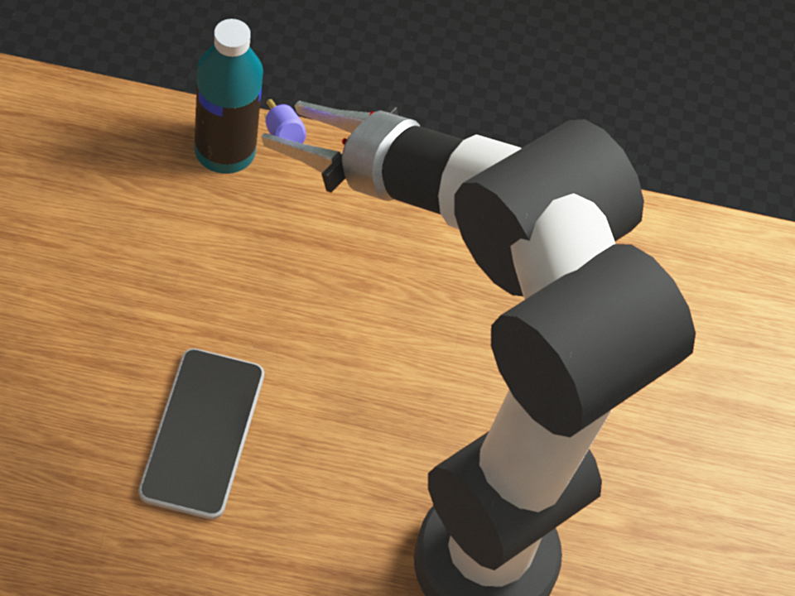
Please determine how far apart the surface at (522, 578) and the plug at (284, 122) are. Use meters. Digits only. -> 0.41
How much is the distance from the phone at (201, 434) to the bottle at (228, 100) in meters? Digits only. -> 0.29
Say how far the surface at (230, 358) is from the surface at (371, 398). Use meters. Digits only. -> 0.13
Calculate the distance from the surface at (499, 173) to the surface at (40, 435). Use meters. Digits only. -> 0.51
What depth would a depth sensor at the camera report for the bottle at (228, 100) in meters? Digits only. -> 1.67
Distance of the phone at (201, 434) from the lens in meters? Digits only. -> 1.61
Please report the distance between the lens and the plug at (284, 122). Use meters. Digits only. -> 1.46
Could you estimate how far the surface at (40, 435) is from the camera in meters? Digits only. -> 1.61
